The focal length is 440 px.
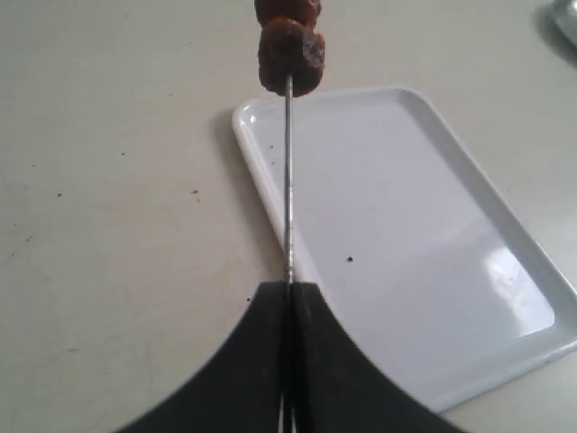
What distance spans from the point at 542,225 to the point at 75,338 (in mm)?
343

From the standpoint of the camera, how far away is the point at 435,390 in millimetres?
259

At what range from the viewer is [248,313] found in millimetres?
96

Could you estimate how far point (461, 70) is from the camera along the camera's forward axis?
18.59 inches

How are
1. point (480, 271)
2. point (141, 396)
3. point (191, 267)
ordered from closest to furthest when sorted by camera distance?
1. point (141, 396)
2. point (191, 267)
3. point (480, 271)

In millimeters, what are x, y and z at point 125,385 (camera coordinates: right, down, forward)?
(-82, 97, 230)

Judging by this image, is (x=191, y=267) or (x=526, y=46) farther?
(x=526, y=46)

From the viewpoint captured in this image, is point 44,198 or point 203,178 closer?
point 44,198

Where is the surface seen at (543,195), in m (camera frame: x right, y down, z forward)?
(0.217, -0.001, 0.380)

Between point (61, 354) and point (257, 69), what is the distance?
278mm

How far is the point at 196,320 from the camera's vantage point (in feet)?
0.841

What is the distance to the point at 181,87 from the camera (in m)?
0.372

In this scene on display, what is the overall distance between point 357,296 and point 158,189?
15.2cm

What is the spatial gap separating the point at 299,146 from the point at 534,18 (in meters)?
0.427

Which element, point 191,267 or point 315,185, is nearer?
point 191,267

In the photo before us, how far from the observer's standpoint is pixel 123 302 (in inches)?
10.02

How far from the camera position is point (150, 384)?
0.232 metres

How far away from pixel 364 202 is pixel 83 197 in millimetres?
195

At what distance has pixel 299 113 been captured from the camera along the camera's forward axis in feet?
1.237

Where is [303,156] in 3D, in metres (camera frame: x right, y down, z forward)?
(0.013, -0.031, 0.349)

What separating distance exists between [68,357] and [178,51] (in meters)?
0.270

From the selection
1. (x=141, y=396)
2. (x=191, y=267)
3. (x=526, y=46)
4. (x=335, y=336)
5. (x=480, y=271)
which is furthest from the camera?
(x=526, y=46)

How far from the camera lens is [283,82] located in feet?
0.433
